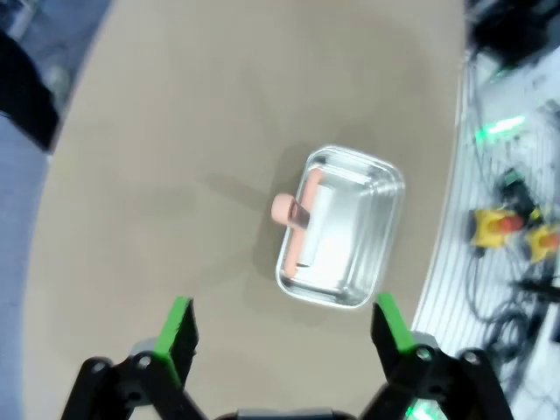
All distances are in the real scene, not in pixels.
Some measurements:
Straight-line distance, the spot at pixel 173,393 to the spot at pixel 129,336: 37.2 centimetres.
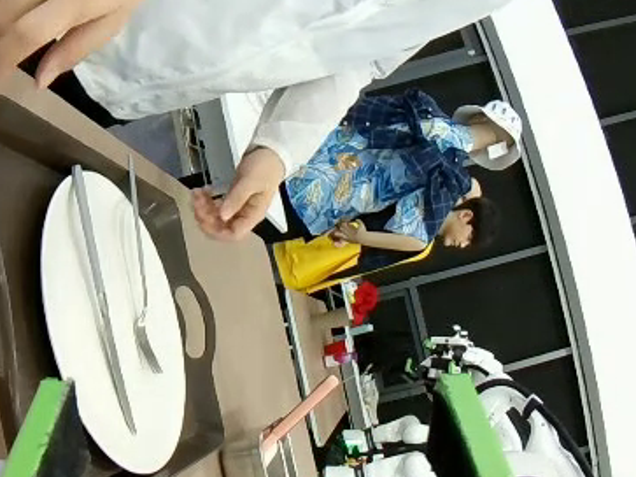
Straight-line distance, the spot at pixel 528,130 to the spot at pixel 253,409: 410.8 centimetres.
